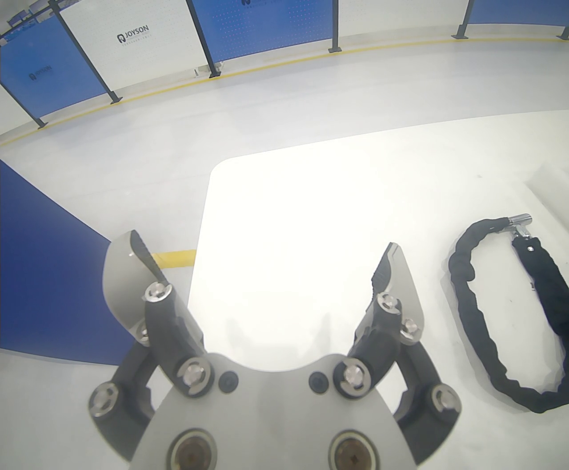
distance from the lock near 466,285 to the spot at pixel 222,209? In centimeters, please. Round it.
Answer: Around 40 centimeters.
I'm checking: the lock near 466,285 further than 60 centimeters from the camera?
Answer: No.
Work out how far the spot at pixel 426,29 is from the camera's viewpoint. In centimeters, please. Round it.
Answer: Around 227 centimeters.
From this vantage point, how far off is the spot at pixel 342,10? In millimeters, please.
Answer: Around 2167 millimeters.
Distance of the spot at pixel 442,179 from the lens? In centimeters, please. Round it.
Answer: Around 37 centimeters.
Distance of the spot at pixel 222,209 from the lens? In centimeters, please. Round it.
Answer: Around 42 centimeters.
